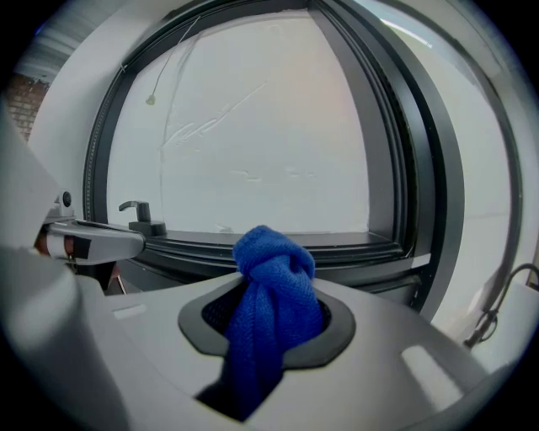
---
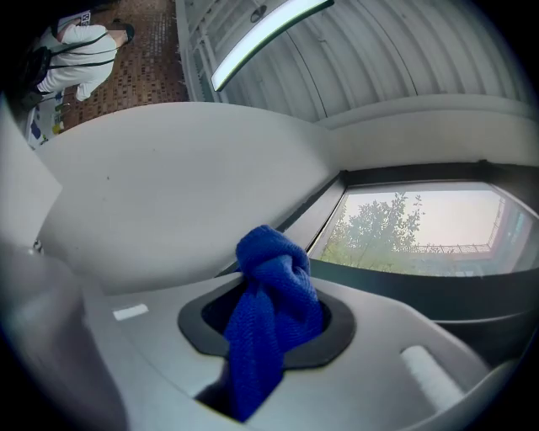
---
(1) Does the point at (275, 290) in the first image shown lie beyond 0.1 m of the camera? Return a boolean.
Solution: False
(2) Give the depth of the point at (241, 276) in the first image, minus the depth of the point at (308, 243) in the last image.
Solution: -0.226 m
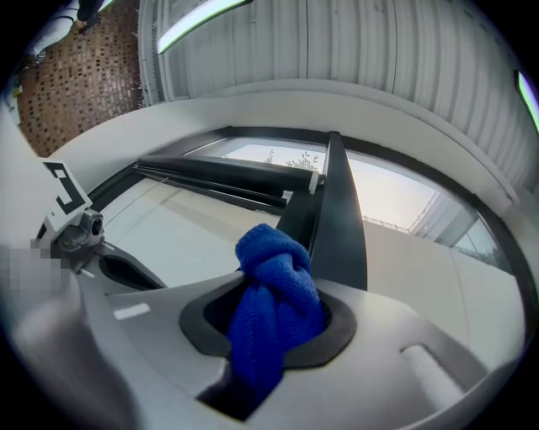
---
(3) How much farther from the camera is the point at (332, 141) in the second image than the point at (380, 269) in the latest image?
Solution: 0.503 m
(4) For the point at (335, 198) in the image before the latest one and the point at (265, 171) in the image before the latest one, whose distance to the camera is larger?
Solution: The point at (335, 198) in the image before the latest one
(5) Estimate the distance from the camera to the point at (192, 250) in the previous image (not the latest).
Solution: 0.156 m
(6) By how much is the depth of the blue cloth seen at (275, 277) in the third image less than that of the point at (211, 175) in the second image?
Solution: 0.109 m
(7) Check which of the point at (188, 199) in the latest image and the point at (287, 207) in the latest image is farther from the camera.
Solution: The point at (188, 199) in the latest image
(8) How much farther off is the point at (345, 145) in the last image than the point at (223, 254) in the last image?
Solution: 0.554 m
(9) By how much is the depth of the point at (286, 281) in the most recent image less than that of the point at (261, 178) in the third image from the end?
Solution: 0.120 m
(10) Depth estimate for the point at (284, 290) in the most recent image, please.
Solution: 0.069 m
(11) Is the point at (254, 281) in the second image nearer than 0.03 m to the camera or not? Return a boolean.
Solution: False
